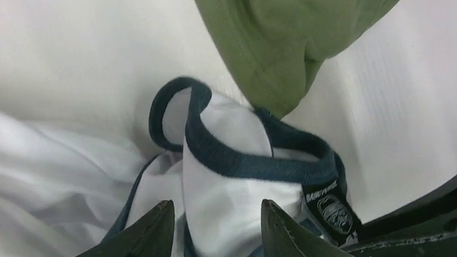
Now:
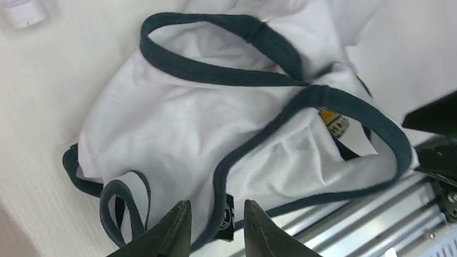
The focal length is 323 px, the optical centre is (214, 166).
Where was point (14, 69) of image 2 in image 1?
out of view
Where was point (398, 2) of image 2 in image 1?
out of view
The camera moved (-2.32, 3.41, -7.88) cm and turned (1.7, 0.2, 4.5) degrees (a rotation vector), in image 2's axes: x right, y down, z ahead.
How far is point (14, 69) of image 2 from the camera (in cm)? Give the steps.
In image 1: out of view, so can't triangulate
Depth by eye ≈ 25.0 cm
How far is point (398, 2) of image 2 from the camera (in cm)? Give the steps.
In image 1: out of view, so can't triangulate
Depth by eye ≈ 35.7 cm
